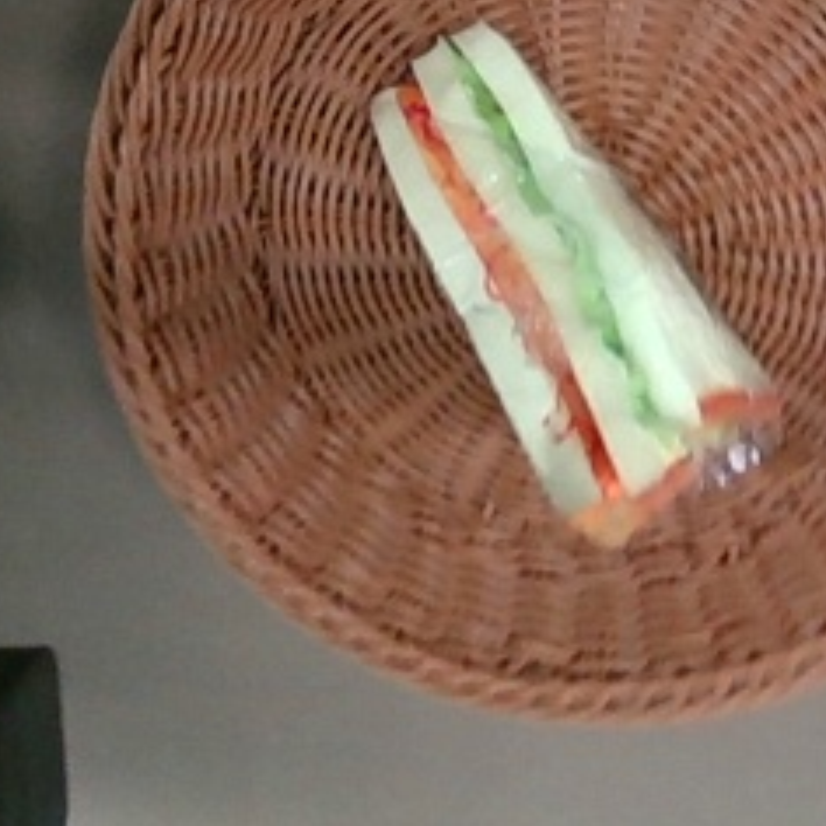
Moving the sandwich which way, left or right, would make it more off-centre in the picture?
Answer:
right
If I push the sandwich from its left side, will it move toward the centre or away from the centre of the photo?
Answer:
away from the centre
